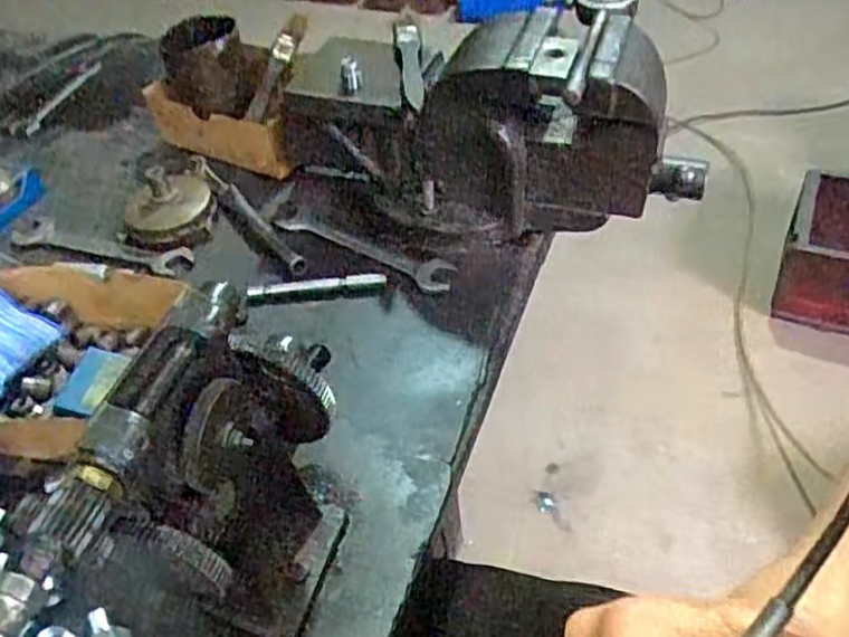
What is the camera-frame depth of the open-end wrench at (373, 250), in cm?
62.2
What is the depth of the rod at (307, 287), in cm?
58.6
